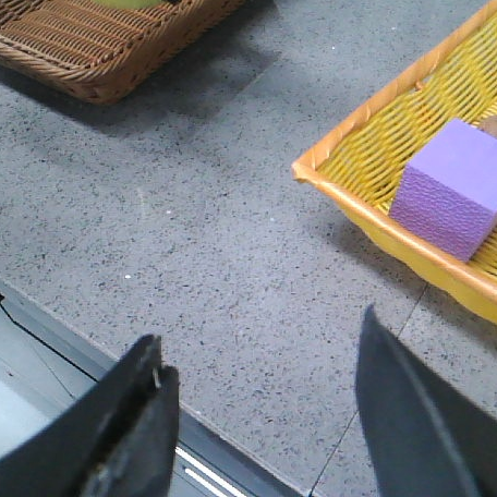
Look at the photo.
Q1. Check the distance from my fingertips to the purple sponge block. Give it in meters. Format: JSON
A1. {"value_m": 0.245}

